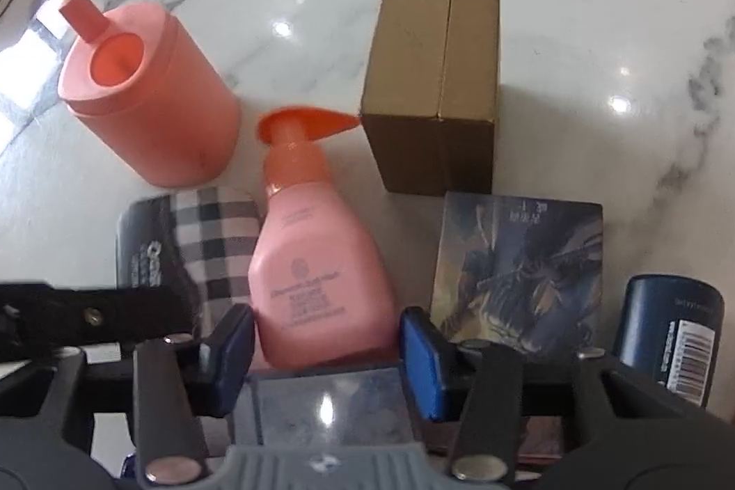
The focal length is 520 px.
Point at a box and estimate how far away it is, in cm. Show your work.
Pixel: (431, 86)
Edge pixels: (364, 88), (497, 92)
Size in pixels = √((497 − 364)² + (92 − 88)²) = 133 px
Real size ≈ 4.2 cm
Distance from the camera = focal length × real size ÷ size in pixels = 520 × 4.2 ÷ 133 = 16.4 cm
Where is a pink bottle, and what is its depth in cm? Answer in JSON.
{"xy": [137, 80], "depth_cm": 17.8}
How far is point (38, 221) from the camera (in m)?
0.259
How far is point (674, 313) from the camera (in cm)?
13.5
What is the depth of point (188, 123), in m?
0.209
